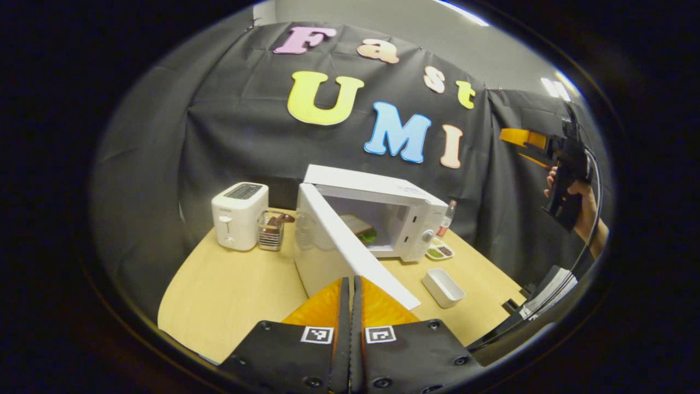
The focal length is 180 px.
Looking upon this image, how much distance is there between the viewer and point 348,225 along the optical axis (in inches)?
24.72

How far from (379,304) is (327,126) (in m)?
0.787

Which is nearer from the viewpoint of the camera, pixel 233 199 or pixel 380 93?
pixel 233 199

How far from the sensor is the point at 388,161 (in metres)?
0.871

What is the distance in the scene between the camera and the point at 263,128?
0.632m

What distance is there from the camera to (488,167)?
94.6cm

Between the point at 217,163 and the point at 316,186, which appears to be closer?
the point at 316,186

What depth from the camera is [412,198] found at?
49.5cm

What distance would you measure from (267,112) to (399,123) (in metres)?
0.652

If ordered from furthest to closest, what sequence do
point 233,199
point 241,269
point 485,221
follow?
point 485,221
point 233,199
point 241,269

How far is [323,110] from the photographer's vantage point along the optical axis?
0.691 metres

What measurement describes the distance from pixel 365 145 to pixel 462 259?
30.42 inches

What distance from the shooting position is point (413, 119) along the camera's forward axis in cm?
82.1

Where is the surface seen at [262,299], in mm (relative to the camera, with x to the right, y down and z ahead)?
(-202, 259, 308)

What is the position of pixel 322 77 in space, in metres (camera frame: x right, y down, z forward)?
(-0.130, -0.658, 0.622)

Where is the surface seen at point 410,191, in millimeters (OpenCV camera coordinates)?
(200, -35, 549)

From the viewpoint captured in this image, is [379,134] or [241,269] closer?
[241,269]

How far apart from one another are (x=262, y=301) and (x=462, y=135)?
137.0cm

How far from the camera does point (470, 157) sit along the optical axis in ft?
3.184

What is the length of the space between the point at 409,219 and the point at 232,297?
560 millimetres

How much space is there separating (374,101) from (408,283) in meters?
0.897

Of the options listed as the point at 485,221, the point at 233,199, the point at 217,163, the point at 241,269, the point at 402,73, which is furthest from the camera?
the point at 485,221

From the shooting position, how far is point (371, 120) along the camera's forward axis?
2.524 ft
